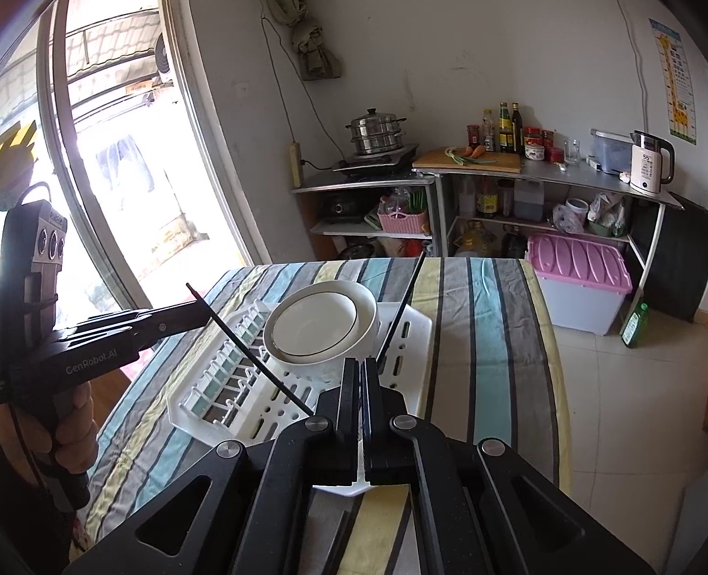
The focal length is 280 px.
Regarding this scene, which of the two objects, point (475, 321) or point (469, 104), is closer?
point (475, 321)

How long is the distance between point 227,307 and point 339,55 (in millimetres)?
1520

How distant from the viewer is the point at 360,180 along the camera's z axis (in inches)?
46.37

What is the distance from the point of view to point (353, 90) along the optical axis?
4.359 feet

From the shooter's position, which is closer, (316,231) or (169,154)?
(316,231)

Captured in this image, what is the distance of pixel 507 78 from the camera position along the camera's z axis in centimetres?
92.1

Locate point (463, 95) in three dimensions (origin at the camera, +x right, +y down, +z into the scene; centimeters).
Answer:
(54.0, -96.6, 109.6)

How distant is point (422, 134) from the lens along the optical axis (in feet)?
4.376

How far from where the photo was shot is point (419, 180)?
1.042 m

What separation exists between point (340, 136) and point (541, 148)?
1138 mm

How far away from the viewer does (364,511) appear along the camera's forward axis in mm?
218

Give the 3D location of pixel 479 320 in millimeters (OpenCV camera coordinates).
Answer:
(187, 48, 390)

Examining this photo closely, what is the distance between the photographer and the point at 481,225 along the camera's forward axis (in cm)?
136.5

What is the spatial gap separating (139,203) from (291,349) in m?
2.714

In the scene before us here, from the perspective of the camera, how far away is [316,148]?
1.461m

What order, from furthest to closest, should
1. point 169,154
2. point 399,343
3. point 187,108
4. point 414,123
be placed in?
point 169,154
point 414,123
point 187,108
point 399,343

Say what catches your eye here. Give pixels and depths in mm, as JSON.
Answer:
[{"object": "pink-lidded storage box", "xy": [579, 268], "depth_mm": 929}]

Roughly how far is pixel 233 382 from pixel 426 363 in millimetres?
288
